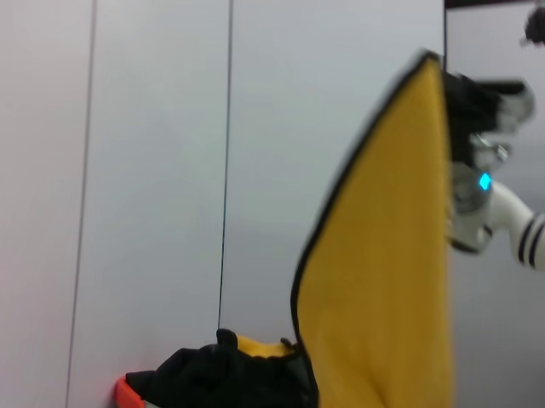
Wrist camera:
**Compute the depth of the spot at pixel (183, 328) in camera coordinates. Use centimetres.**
78.6 cm

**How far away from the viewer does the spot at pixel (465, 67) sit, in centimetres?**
157.7 cm

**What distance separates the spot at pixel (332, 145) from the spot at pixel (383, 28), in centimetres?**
22.2 cm

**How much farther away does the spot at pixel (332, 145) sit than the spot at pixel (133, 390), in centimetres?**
33.7 cm

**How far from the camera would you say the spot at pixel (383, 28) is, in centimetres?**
91.5 cm

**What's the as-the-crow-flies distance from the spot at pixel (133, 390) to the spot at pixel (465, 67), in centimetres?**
139.1 cm

